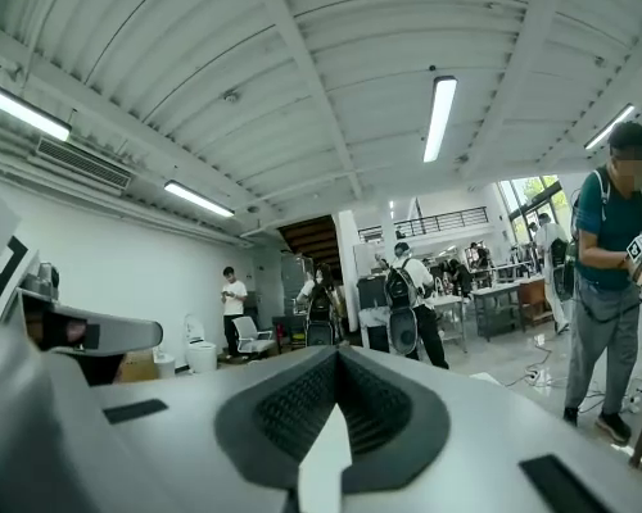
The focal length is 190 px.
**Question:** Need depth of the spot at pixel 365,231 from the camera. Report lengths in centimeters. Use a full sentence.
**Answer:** Along the camera's viewing axis, the spot at pixel 365,231 is 491.3 centimeters out.

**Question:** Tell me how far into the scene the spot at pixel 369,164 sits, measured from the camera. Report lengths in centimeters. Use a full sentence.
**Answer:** From the lens, the spot at pixel 369,164 is about 255.7 centimeters away.

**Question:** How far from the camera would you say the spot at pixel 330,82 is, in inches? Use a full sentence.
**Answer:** In this image, the depth of the spot at pixel 330,82 is roughly 52.1 inches.

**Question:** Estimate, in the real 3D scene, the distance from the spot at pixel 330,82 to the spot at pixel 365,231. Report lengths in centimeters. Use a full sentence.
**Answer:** Taking depth into account, the spot at pixel 330,82 and the spot at pixel 365,231 are 384.7 centimeters apart.

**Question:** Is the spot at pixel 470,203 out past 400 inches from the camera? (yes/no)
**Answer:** no

